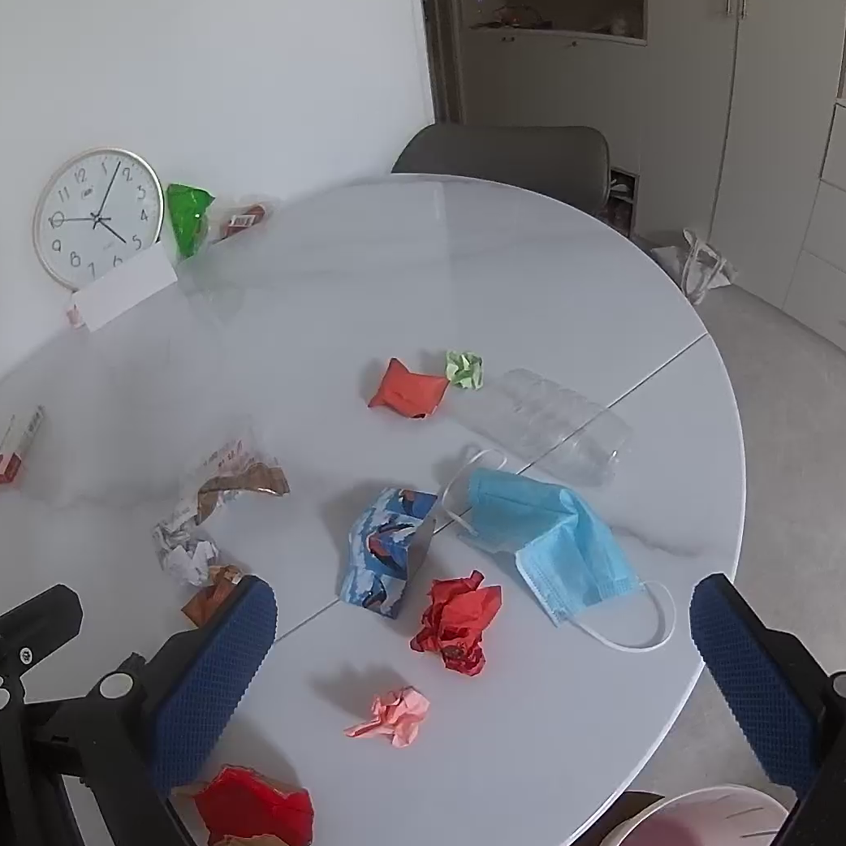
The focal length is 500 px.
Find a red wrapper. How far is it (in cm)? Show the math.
Position in the image: (453, 619)
Edges: (426, 607), (485, 629)
Apparent size = sqrt((485 - 426)^2 + (629 - 607)^2) = 63 px
Real size: about 4.1 cm
Depth = focal length * real size / apparent size = 500 * 4.1 / 63 = 32.5 cm
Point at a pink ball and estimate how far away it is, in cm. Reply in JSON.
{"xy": [393, 718], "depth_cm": 28.4}
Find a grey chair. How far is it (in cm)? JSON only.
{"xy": [508, 151], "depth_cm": 89.5}
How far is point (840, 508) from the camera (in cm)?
118.7
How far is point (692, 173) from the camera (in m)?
1.70
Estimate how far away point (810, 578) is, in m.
1.07
